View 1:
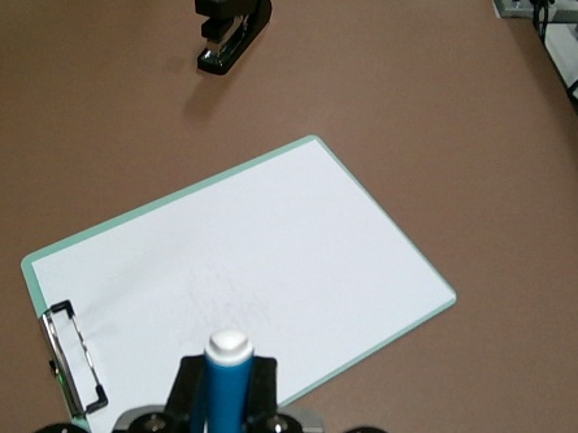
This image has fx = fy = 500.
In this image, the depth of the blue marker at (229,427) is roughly 14.8 cm.
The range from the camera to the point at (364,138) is 53.3 cm.
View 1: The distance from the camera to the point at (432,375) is 38.8 cm.
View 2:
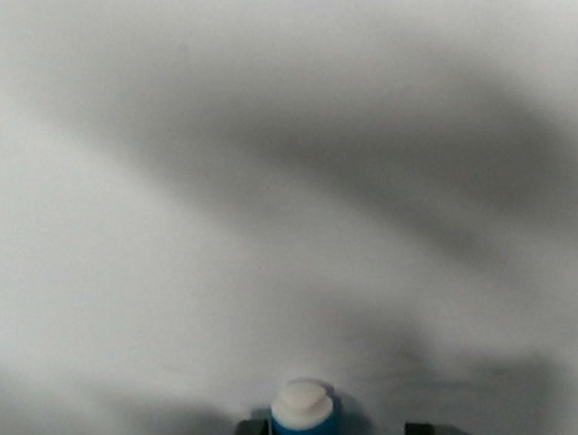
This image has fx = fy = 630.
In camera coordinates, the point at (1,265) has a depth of 17.3 cm.
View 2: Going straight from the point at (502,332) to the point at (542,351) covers 1.1 cm.
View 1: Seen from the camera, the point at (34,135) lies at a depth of 51.6 cm.
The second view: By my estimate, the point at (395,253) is 14.8 cm from the camera.
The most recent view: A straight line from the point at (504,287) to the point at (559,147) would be 3.5 cm long.
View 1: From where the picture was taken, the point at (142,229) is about 45.1 cm away.
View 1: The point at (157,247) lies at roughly 44.0 cm from the camera.
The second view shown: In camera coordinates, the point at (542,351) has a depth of 14.6 cm.
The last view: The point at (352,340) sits 15.7 cm from the camera.
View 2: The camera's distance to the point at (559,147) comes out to 13.4 cm.
